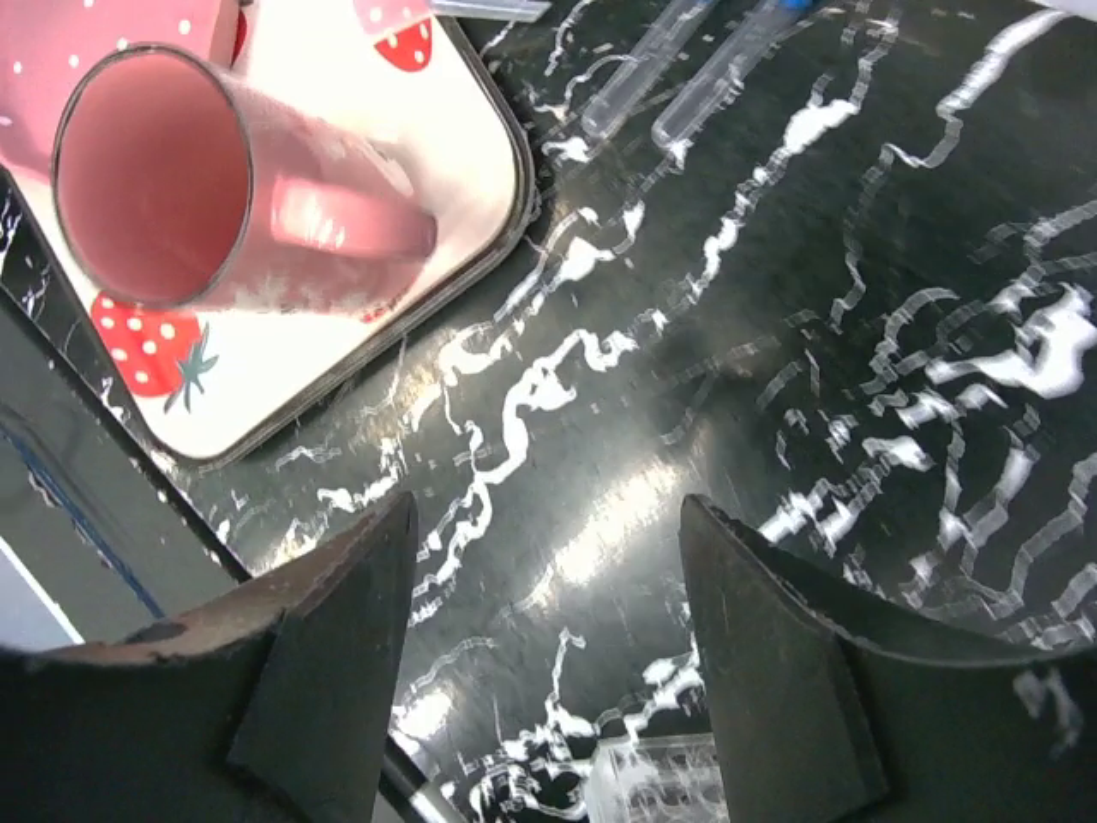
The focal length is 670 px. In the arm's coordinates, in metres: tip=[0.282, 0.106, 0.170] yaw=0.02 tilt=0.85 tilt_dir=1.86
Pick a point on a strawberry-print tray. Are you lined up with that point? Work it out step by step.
Strawberry-print tray: pixel (215, 378)
Spot straight below the gripper: (653, 442)
Offset right in the picture ≈ -0.240 m
Offset up in the picture ≈ 0.030 m
Picture right, in the arm's axes = (cos(yaw), sin(yaw)) = (cos(0.02), sin(0.02)) = (1.000, 0.020)
Picture up, in the arm's axes = (-sin(yaw), cos(yaw)) = (-0.020, 1.000)
Move = offset right × picture right + offset up × picture up = -0.240 × (1.000, 0.020) + 0.030 × (-0.020, 1.000) = (-0.241, 0.025) m
New position = tip + move = (0.282, 0.106) + (-0.241, 0.025) = (0.041, 0.131) m
Length of the move = √((-0.241)² + 0.025²) = 0.242 m
Lined up (within 0.02 m)? 0.242 ≥ 0.02, so no
